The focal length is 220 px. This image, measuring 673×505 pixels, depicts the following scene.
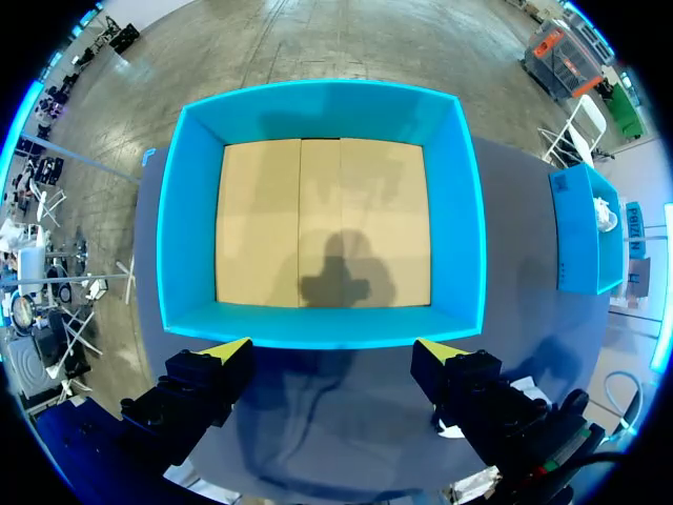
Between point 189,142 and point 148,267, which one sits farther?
point 148,267

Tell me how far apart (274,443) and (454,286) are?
466mm

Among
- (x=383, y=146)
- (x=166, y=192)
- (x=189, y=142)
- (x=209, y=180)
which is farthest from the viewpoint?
(x=383, y=146)

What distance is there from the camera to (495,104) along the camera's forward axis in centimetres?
111.6

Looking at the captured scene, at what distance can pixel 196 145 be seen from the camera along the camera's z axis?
0.250m

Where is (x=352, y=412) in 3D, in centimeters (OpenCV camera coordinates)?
(3.4, 29.0, 34.2)

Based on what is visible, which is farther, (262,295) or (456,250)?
(262,295)

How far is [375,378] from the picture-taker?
34.2 cm

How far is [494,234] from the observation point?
34.6 cm

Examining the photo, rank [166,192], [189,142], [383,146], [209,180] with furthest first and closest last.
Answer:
[383,146] → [209,180] → [189,142] → [166,192]

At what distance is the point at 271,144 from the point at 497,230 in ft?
1.470

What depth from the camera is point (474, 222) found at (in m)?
0.212

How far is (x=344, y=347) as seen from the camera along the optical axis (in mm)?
202

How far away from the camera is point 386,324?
0.251 meters

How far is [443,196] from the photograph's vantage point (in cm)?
28.8

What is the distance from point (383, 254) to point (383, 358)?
175 mm

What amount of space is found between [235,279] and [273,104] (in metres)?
0.272

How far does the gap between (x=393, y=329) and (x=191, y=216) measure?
11.97 inches

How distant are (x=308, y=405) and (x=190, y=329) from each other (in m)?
0.261

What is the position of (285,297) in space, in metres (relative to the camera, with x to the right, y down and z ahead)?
(-0.076, 0.062, 0.338)

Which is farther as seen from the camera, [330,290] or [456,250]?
[330,290]

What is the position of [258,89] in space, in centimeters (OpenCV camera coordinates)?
(-9.5, -20.8, 20.6)

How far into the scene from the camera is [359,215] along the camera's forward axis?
0.339m
